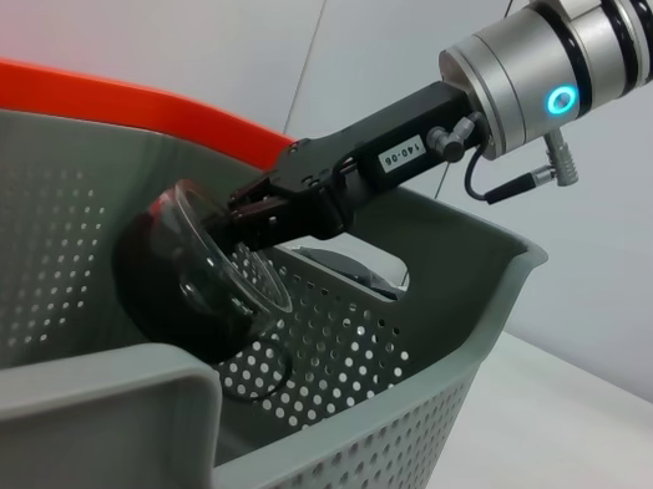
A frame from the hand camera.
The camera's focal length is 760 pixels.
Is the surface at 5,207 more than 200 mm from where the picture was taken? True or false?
true
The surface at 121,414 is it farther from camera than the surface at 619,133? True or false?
false
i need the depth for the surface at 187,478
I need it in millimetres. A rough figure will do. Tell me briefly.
Maybe 145 mm.
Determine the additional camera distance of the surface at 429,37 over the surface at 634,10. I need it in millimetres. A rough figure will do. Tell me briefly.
It's 464 mm farther away.
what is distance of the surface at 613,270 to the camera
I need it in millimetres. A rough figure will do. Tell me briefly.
Around 884 mm.
